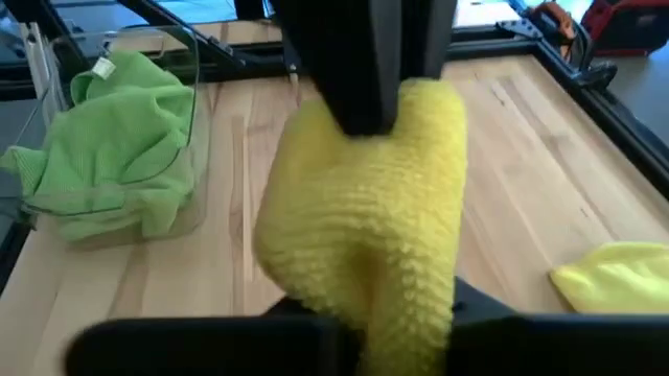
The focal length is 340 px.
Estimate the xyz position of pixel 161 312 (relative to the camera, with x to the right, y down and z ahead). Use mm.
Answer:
(-169, 117, 316)

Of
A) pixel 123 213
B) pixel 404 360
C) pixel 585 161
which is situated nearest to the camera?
pixel 404 360

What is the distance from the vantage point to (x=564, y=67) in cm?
54.2

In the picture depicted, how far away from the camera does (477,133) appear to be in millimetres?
469

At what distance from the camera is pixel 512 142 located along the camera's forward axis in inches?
18.06

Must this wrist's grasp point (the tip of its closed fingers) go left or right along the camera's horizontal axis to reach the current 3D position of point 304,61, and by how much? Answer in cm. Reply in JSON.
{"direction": "left", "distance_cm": 1.8}

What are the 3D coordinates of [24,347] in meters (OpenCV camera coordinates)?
(-0.278, 0.139, 0.295)

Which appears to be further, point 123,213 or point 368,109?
point 123,213

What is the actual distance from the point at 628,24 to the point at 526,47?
2.155m

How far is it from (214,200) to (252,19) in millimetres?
431

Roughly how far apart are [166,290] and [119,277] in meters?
0.053

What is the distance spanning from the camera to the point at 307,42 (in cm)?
6.8

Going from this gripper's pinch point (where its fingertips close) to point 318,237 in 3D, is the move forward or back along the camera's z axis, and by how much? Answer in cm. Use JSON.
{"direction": "back", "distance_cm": 4.0}

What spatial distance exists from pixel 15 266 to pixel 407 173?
446 millimetres

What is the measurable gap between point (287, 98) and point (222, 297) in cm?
30.3

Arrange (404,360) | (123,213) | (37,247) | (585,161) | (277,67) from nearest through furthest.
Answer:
(404,360) < (123,213) < (37,247) < (585,161) < (277,67)

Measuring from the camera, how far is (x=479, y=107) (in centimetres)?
50.3

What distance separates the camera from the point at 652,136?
1.467ft

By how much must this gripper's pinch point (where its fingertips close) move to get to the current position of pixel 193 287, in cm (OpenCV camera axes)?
(-15.5, 7.9, 22.2)

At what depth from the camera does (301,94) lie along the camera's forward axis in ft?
1.686

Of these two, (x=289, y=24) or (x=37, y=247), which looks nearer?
(x=289, y=24)

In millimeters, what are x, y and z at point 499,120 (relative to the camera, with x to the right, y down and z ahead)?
(226, -98, 485)

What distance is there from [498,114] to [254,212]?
37.1 cm

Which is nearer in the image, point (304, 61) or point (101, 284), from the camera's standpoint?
point (304, 61)

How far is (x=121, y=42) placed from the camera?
1.890ft

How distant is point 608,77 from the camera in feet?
1.691

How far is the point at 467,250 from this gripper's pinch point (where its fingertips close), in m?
0.283
